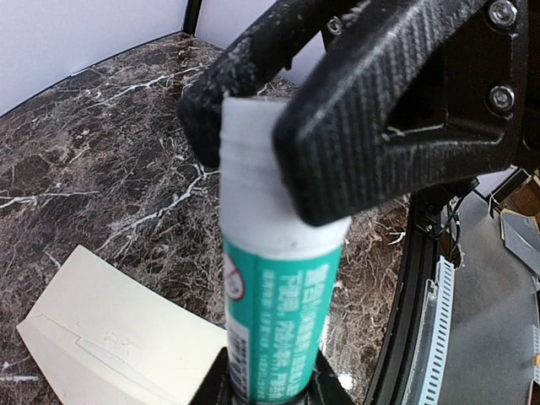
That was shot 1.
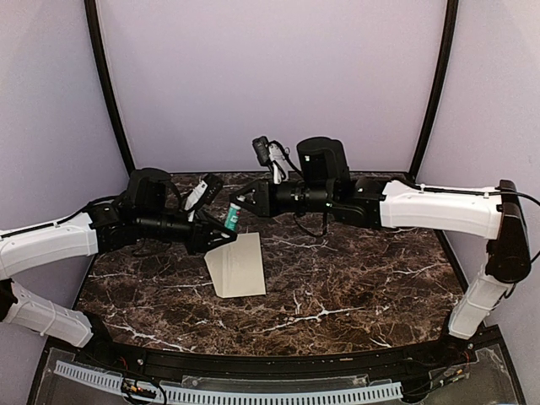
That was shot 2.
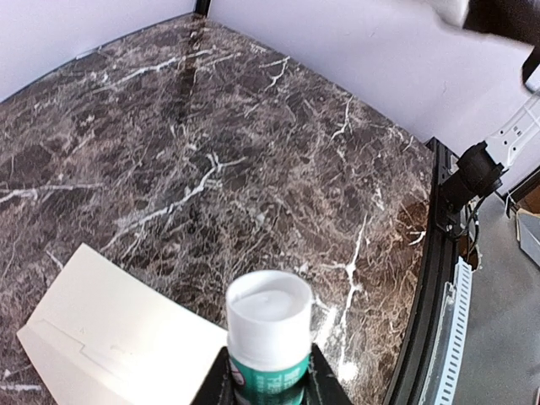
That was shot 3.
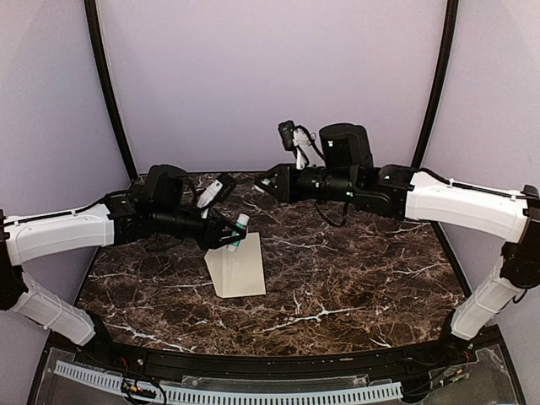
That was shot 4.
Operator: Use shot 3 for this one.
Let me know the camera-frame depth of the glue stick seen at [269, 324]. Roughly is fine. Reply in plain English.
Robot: 6 centimeters.
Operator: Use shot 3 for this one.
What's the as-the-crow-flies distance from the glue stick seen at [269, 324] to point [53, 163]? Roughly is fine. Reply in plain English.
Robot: Roughly 37 centimeters.
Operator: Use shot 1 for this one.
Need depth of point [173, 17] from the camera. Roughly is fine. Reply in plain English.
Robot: Looks like 67 centimeters.
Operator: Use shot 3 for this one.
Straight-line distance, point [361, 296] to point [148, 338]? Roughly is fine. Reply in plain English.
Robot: roughly 25 centimeters
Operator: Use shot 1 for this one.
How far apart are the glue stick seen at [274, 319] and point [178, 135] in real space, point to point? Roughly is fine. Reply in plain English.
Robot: Just about 43 centimeters.
